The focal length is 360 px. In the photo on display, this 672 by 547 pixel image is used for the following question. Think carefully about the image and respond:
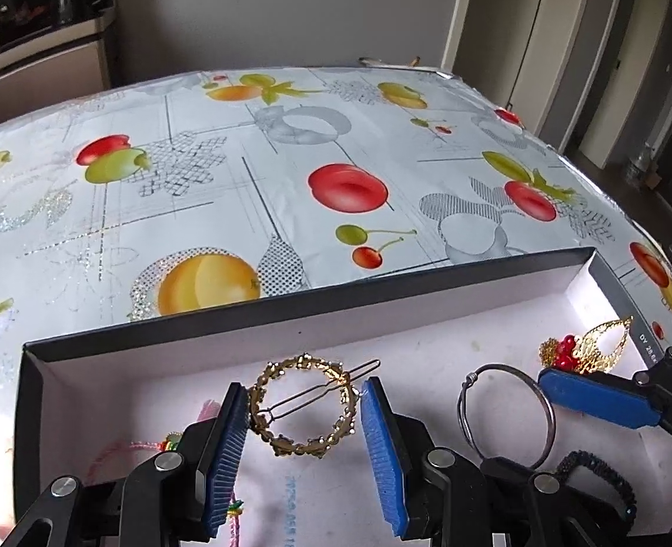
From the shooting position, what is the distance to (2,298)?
0.147 m

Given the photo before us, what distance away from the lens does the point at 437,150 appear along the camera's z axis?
0.309m

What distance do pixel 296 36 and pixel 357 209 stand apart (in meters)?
1.180

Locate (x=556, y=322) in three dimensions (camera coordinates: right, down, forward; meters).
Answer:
(0.134, 0.027, 0.188)

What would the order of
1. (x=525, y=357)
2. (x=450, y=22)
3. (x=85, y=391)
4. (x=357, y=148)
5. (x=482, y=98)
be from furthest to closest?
(x=450, y=22)
(x=482, y=98)
(x=357, y=148)
(x=525, y=357)
(x=85, y=391)

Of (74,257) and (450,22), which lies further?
(450,22)

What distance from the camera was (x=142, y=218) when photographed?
0.668ft

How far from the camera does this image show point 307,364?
13.4 centimetres

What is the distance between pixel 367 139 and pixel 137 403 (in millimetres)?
268

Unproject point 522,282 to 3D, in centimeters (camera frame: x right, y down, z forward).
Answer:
(10.1, 0.3, 17.7)

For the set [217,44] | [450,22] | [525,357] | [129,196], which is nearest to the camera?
[525,357]

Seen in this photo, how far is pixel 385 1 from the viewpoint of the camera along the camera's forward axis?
107.9cm

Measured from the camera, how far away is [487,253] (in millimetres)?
223

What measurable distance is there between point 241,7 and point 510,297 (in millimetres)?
1229

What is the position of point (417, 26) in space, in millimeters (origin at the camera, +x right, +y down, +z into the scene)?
(349, -1003, 1199)

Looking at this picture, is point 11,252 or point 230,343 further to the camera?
point 11,252

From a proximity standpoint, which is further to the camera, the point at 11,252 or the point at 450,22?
the point at 450,22

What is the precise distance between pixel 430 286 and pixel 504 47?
7.426 ft

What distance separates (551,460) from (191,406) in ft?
0.538

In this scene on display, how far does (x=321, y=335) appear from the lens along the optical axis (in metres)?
0.148

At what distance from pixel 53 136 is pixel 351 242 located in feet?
1.090

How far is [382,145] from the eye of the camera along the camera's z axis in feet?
0.974

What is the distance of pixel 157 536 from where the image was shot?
0.047m
